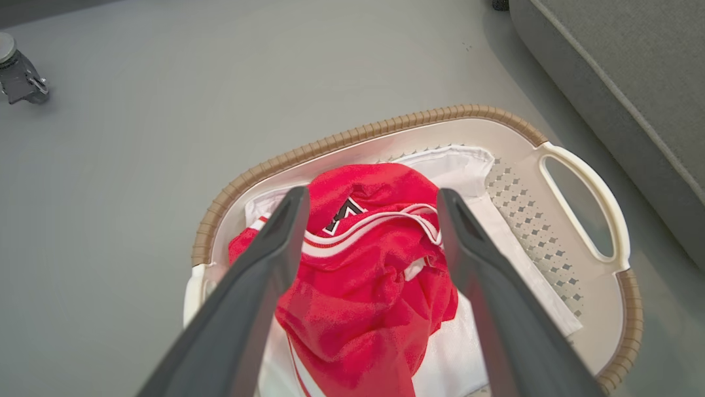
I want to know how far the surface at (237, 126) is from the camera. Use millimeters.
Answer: 447 millimeters
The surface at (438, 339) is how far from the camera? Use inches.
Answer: 11.9 inches
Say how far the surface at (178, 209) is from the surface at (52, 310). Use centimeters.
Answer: 16.9 centimeters
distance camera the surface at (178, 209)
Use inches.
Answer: 15.6 inches
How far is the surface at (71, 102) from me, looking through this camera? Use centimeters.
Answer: 44.2 centimeters
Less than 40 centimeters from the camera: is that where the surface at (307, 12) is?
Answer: Nope
